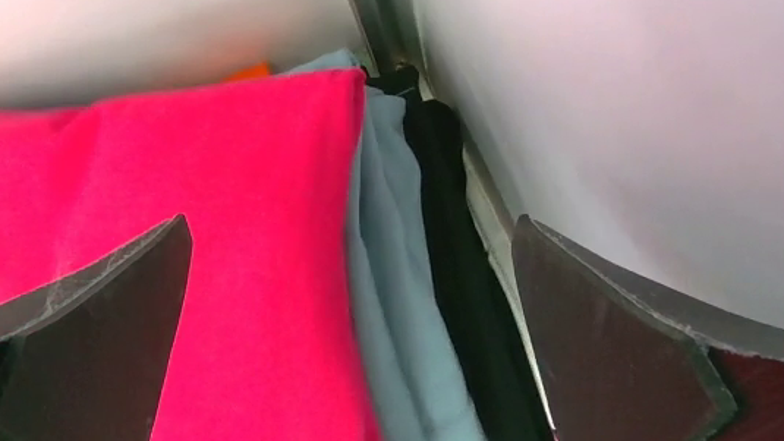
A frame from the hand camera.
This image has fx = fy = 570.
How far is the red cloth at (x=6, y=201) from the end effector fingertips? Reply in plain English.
Measured from the fingertips, the red cloth at (x=6, y=201) is 0.180 m away.

